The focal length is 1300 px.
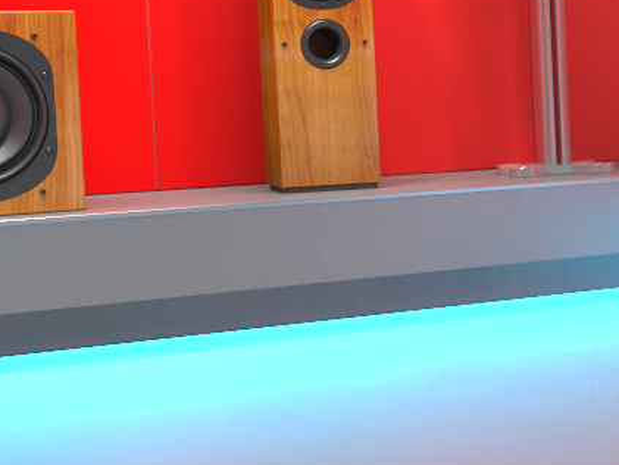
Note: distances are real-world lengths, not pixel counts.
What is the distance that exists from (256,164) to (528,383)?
4.62ft

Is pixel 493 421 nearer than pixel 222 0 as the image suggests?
Yes

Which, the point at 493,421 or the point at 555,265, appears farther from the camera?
the point at 555,265

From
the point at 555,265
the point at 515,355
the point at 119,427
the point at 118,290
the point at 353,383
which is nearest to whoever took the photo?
the point at 119,427

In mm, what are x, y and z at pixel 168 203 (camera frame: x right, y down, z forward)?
(-263, -55, 2481)

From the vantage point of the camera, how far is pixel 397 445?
155 cm

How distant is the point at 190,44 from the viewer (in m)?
3.07

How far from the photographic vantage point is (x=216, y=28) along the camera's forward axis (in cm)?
309

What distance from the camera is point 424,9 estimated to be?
10.7ft

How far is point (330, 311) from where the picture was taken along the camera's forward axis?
102 inches

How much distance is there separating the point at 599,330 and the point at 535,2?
892 mm

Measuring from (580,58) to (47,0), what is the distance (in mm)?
1387

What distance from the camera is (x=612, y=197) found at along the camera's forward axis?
8.42 feet

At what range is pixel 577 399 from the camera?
5.68 feet

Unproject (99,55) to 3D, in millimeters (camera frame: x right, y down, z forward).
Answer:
(-476, -404, 3002)

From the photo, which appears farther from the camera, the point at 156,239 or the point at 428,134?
the point at 428,134

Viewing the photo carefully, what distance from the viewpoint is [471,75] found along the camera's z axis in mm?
3319

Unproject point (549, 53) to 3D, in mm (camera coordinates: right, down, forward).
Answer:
(527, -393, 2823)

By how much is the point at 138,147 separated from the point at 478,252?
944mm

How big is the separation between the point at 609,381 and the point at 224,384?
575 mm

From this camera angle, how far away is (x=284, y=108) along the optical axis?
2.62m

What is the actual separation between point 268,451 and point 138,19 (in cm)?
167

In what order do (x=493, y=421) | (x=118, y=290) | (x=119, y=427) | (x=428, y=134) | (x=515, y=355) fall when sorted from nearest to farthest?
(x=493, y=421)
(x=119, y=427)
(x=515, y=355)
(x=118, y=290)
(x=428, y=134)
